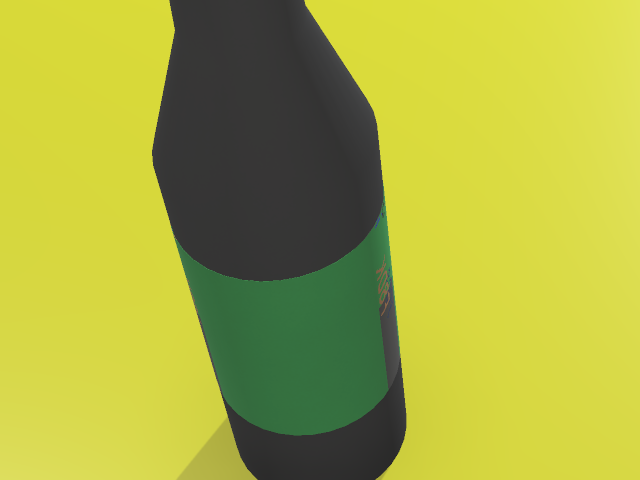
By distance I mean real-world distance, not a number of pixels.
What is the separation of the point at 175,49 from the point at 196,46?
0.012 meters

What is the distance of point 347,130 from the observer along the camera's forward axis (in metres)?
0.308

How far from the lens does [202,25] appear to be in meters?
0.280

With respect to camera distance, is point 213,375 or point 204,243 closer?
point 204,243

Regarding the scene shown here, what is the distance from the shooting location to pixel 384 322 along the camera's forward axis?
364 millimetres

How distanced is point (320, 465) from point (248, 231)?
113 mm

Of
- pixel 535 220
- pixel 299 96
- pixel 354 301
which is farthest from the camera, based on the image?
pixel 535 220

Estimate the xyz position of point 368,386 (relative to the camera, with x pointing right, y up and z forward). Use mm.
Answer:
(15, -44, 374)

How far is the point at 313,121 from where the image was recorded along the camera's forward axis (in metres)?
0.299

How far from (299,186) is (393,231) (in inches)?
7.24

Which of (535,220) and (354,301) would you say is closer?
(354,301)

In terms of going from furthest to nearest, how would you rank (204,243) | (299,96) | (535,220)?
(535,220), (204,243), (299,96)

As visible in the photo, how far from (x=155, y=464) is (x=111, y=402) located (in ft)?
0.107

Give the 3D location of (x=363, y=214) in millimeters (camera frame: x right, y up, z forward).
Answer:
(11, 7, 324)

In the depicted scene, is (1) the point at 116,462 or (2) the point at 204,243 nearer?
(2) the point at 204,243

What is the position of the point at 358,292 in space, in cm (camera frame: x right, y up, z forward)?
(1.1, -1.4, 34.1)

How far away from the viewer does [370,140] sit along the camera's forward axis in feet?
1.042

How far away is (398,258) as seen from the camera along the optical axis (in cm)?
47.5

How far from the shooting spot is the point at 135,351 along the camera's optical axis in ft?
1.505

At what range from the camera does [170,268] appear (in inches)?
19.05

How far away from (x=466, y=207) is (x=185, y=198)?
199 millimetres

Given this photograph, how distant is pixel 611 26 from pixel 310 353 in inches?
10.71

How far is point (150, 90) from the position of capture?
21.85 inches
